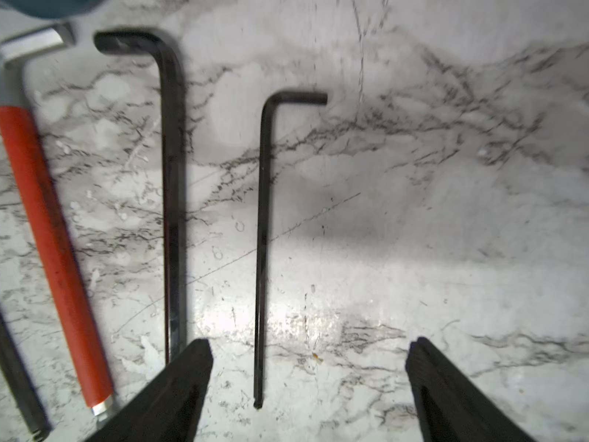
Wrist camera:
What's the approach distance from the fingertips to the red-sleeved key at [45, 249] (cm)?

About 6.2 centimeters.

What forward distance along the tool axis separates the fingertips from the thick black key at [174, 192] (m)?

Roughly 0.071 meters.

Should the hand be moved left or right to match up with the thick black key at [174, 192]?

Left, as far as I can tell.

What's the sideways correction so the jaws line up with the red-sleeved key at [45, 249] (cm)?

My estimate is 16.3 centimeters left.

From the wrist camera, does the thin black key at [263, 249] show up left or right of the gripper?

Left!

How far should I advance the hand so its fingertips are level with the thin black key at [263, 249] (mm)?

Something like 65 millimeters.

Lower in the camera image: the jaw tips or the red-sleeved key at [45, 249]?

In the camera image, the jaw tips appear lower than the red-sleeved key at [45, 249].

